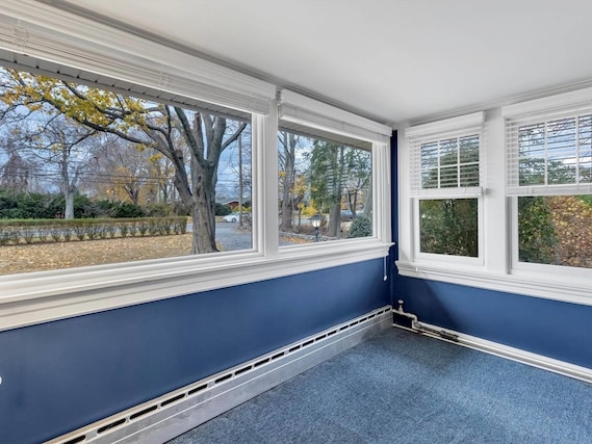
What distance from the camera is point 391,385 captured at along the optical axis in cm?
220

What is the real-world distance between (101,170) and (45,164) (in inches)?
9.1

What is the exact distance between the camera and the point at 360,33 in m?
1.59

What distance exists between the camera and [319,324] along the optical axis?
2597mm

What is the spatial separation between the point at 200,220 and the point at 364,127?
5.93 feet

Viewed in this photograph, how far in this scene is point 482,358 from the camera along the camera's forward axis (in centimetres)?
256

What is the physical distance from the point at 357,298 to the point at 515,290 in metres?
1.31

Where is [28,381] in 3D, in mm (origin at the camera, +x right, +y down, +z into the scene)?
(-1171, 698, 1365)

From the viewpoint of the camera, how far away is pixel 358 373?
236cm

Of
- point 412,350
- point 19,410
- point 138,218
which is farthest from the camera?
point 412,350

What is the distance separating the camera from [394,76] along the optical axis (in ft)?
6.91

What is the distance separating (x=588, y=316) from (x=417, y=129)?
2.03 metres

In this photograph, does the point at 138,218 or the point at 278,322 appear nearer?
the point at 138,218

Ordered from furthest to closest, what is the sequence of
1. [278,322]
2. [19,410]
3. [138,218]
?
[278,322]
[138,218]
[19,410]

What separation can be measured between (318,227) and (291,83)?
1.21 meters

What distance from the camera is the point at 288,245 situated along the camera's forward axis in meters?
2.50

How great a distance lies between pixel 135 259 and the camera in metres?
1.76

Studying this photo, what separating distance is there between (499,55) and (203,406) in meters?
2.72

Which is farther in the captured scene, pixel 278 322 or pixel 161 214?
pixel 278 322

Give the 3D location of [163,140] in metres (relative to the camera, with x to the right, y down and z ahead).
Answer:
(-0.79, -0.49, 1.85)

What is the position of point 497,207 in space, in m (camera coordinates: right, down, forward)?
(1.73, -0.13, 2.63)

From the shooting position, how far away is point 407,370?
93.9 inches

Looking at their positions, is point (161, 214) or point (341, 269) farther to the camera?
point (341, 269)
